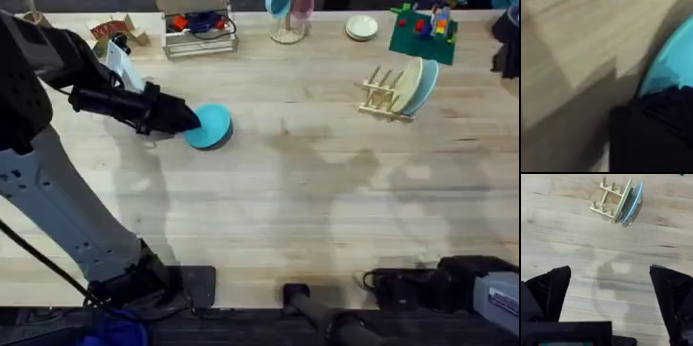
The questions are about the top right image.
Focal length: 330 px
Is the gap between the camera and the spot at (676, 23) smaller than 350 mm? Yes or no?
yes

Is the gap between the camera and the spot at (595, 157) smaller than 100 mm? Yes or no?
no

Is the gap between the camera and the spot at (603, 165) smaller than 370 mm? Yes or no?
yes

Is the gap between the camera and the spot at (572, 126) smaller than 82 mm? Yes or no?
no

